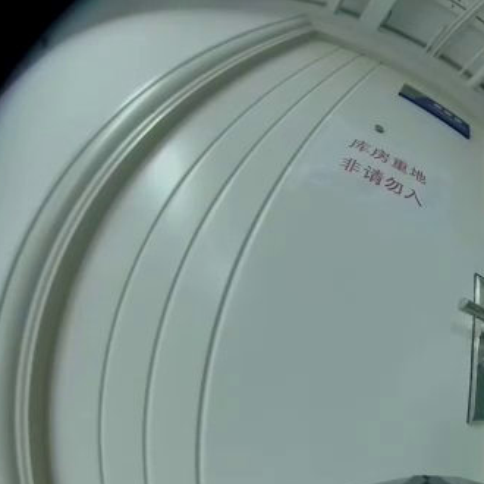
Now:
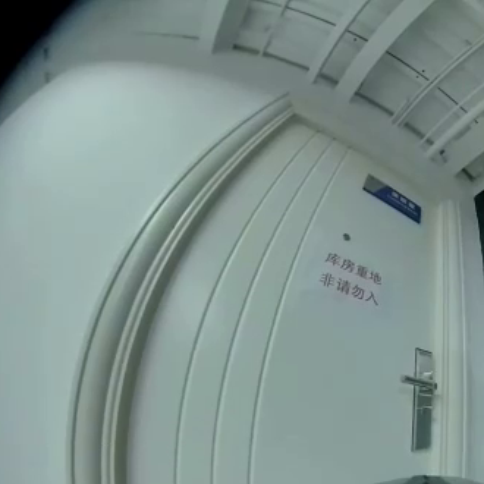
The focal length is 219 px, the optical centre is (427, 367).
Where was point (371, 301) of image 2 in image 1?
[413, 200]
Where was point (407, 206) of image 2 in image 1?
[452, 119]
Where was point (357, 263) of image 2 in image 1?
[393, 155]
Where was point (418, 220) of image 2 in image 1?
[467, 136]
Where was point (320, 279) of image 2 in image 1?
[340, 163]
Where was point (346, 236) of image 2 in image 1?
[379, 128]
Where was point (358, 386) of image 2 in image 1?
[391, 312]
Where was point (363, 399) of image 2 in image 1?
[397, 334]
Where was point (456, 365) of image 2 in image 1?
out of view
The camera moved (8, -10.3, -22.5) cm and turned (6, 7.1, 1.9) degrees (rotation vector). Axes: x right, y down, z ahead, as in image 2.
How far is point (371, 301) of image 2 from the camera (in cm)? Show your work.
Match in image 1: (413, 200)
Lens distortion: too large to triangulate
Depth by eye ≈ 65.6 cm
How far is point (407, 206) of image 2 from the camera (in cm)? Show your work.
Match in image 1: (452, 119)
Lens distortion: too large to triangulate
Depth by eye ≈ 84.3 cm
